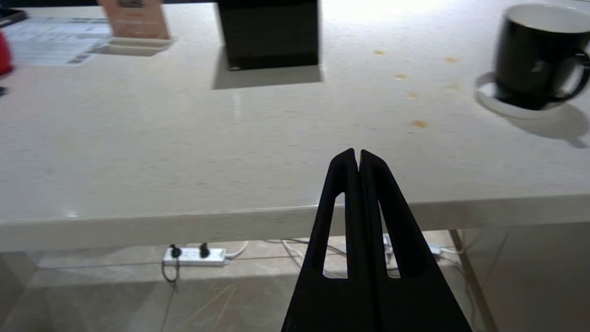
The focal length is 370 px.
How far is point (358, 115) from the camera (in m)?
0.434
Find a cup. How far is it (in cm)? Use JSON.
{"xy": [546, 32], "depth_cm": 36.0}
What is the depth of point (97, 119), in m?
0.437
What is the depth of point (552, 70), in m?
0.382
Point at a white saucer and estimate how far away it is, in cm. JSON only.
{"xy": [486, 87], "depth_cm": 45.5}
